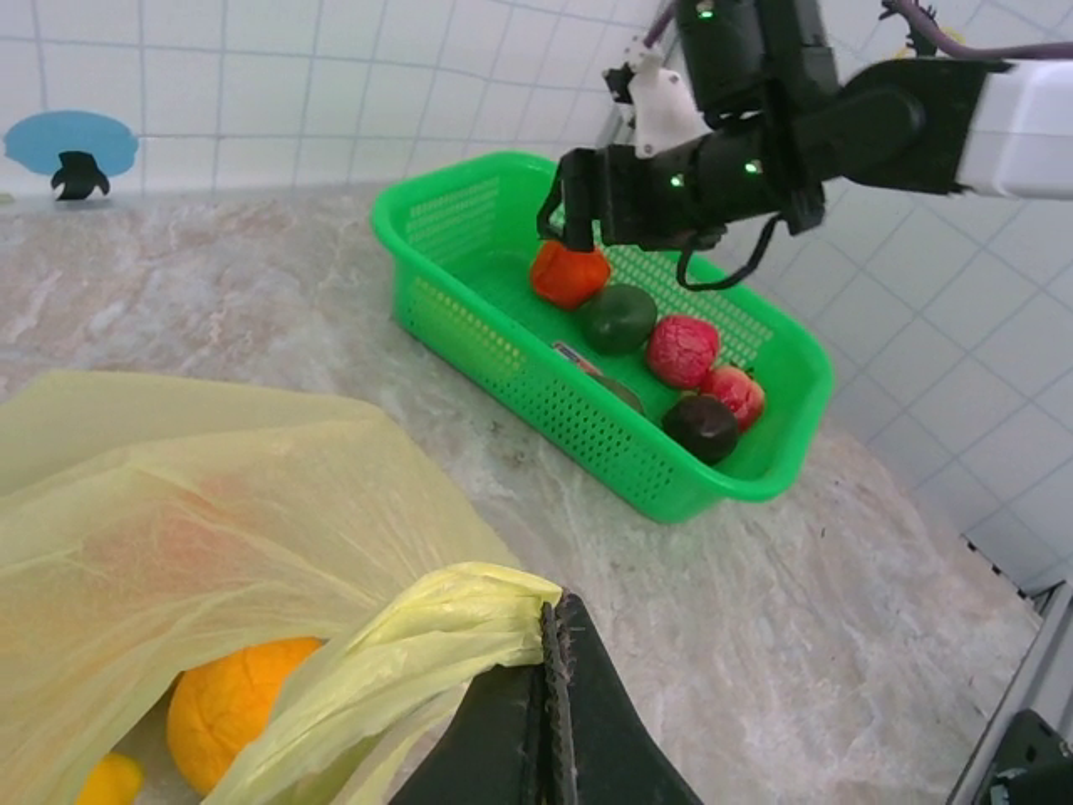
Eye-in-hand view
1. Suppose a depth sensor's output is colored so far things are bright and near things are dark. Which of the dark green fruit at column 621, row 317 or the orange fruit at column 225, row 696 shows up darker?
the orange fruit
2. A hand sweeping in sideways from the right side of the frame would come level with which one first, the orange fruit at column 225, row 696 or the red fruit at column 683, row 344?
the red fruit
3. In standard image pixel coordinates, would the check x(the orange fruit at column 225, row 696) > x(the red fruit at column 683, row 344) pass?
no
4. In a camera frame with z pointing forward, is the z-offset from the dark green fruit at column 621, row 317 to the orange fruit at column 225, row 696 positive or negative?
negative
